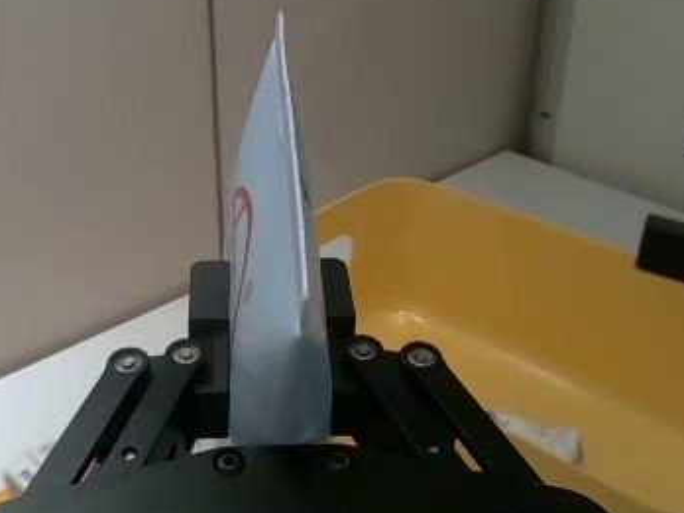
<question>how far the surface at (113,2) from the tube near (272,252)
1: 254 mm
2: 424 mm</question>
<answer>2</answer>
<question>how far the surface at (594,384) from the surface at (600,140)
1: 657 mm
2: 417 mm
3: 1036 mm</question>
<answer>2</answer>
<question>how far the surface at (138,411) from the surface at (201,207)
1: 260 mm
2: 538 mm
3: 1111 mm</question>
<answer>2</answer>
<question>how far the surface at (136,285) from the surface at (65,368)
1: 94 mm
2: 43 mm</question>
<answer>1</answer>
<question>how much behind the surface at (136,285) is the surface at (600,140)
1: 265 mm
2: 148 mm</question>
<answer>1</answer>
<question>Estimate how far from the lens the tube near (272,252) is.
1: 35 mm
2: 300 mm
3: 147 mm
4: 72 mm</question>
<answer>3</answer>
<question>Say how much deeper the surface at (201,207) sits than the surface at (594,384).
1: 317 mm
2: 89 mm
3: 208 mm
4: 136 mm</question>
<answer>2</answer>
